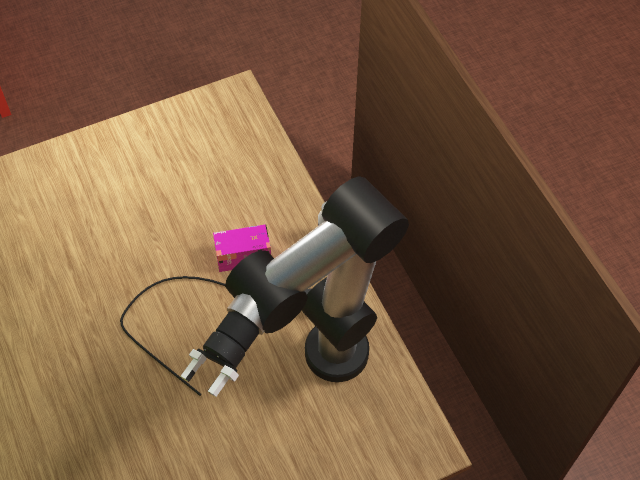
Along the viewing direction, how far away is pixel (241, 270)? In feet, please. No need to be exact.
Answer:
6
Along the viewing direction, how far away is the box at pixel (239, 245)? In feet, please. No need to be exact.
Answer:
7
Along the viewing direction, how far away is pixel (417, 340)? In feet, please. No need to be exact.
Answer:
10
